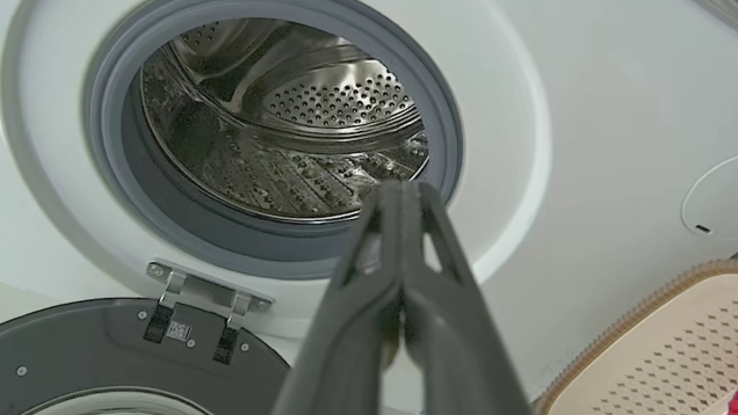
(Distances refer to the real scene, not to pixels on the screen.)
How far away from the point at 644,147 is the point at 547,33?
0.151m

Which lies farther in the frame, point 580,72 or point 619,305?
point 619,305

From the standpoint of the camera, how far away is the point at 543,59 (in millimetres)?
438

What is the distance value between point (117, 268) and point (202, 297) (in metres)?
0.097

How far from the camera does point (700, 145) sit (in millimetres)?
490

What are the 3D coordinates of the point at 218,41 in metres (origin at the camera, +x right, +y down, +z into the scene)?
(-0.231, -0.257, 0.876)

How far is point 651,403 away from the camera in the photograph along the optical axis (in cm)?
58.2

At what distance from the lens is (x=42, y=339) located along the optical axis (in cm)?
57.0

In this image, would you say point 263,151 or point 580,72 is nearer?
point 580,72

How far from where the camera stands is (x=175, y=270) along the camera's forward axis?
0.657 m

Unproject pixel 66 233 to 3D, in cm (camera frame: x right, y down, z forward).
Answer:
(-31.1, 2.6, 60.3)

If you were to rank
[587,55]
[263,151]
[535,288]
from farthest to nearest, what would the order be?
[263,151] → [535,288] → [587,55]

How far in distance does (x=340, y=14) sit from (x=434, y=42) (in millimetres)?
78

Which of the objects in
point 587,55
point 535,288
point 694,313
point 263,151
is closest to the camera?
point 587,55

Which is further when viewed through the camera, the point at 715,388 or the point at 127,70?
the point at 715,388

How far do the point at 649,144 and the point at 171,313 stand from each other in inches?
20.05

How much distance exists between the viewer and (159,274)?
2.153ft

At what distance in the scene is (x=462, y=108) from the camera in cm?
49.6

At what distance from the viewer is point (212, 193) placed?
67.1 centimetres

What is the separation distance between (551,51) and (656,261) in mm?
286

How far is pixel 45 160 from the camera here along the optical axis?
55.6cm

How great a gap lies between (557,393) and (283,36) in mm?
614

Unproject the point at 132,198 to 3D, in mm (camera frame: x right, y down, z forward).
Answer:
(-237, -10, 587)
